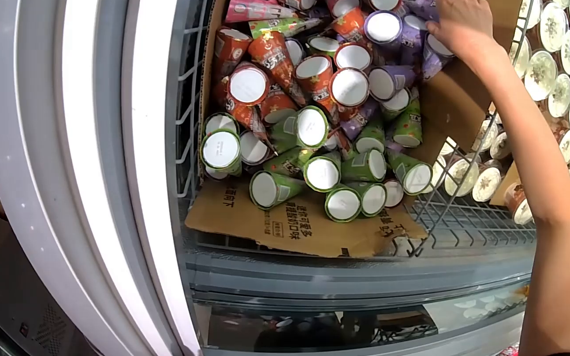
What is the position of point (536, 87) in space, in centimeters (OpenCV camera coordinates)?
(45.8, -17.1, 31.8)

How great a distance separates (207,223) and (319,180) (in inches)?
7.50

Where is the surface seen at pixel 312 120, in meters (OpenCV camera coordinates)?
(0.037, -0.081, 0.376)

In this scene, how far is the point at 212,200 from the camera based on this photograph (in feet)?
1.381

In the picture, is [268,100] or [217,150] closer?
[217,150]

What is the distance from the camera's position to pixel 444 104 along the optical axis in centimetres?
38.2

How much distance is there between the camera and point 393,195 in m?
0.482

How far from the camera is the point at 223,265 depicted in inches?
14.40

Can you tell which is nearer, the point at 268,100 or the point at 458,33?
the point at 458,33

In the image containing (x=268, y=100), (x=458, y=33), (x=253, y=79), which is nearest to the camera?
(x=458, y=33)

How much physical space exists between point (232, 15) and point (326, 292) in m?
0.455

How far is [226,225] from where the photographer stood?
1.207ft

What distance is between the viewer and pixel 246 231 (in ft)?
1.209

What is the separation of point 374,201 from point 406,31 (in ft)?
0.981

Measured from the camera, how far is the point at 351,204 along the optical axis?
429mm

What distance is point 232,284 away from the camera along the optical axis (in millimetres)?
358

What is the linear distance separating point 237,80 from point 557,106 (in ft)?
2.068

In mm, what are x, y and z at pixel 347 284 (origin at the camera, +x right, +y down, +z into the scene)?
(92, 164, 385)

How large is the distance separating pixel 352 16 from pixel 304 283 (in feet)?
1.353

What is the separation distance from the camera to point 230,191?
18.25 inches

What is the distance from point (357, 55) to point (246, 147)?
235 millimetres

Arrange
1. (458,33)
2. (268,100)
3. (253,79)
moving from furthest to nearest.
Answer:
(268,100), (253,79), (458,33)
